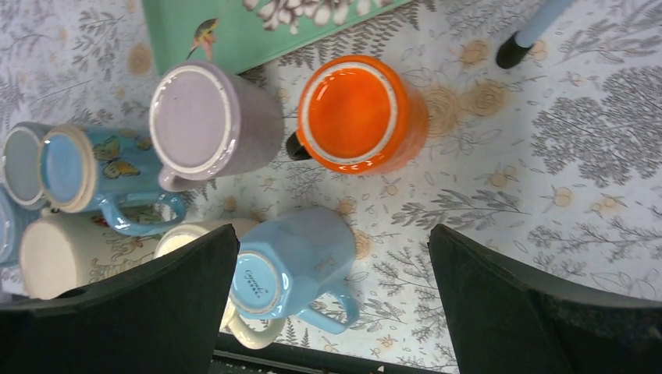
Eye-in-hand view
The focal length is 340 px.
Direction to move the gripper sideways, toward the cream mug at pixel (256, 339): left.
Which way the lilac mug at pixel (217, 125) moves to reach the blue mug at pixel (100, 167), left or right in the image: left.
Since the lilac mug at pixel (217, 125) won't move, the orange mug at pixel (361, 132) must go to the left in the image to meet it.
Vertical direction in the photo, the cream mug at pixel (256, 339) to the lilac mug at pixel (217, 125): up.
